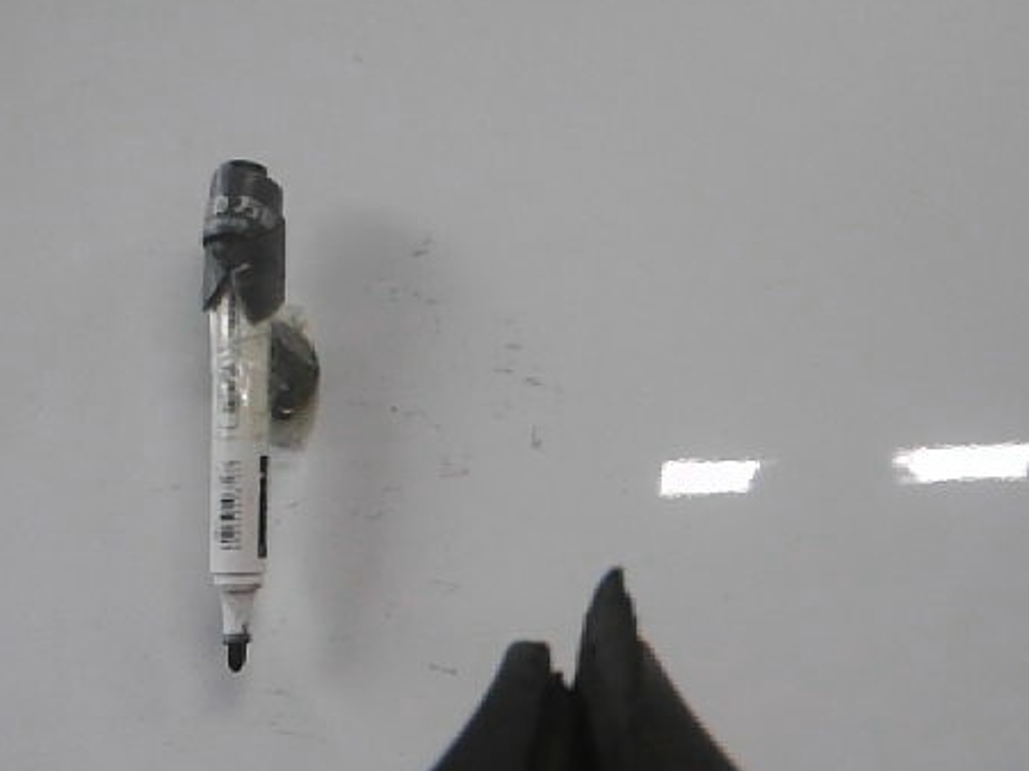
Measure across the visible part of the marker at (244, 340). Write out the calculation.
Real span: about 13.5 cm
Endpoints: (244, 163), (244, 660)
Apparent span = 660 - 163 = 497 px
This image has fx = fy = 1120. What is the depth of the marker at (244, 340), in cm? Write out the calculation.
Distance from the camera = focal length * real span / apparent span = 1120 * 13.5 / 497 = 30.4 cm
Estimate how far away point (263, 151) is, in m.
0.333
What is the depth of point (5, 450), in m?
0.327
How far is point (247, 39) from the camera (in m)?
0.335
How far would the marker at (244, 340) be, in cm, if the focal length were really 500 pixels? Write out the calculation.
Distance from the camera = focal length * real span / apparent span = 500 * 13.5 / 497 = 13.6 cm
